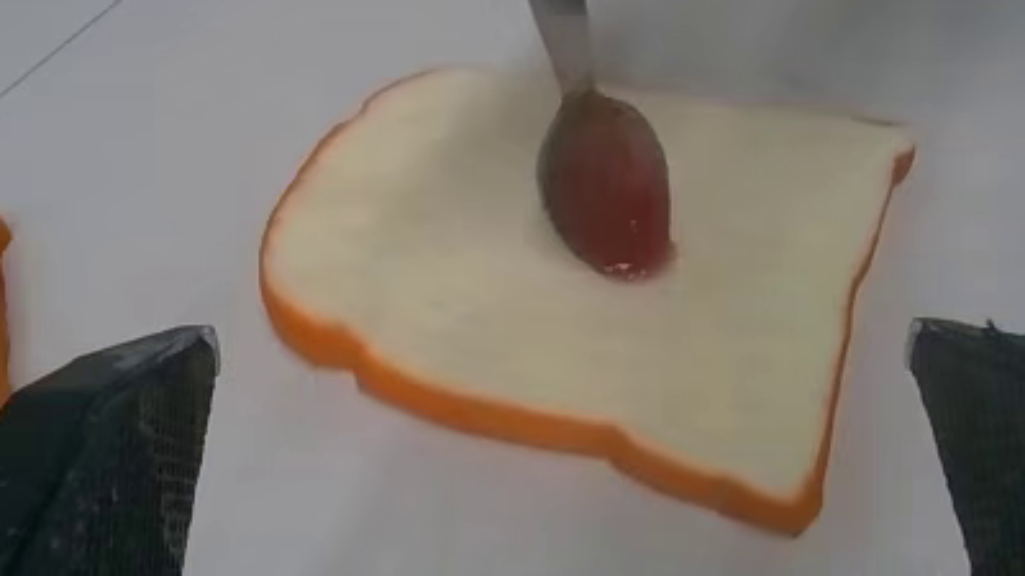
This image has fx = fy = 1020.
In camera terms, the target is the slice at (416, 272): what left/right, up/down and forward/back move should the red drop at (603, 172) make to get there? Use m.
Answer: Left 0.042 meters; down 0.022 meters; forward 0.019 meters.
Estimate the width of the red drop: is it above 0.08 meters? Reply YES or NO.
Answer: NO.
